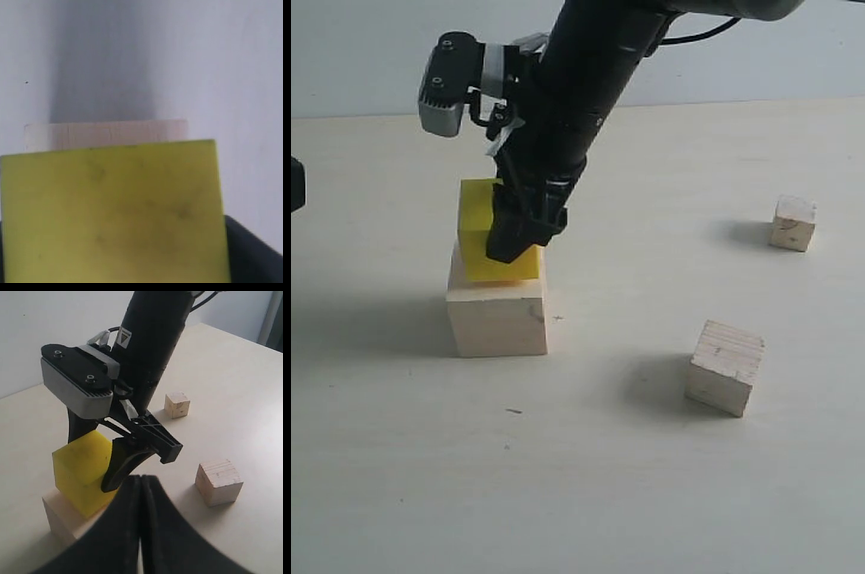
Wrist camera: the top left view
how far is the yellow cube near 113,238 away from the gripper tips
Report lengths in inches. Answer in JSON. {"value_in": 1.0}
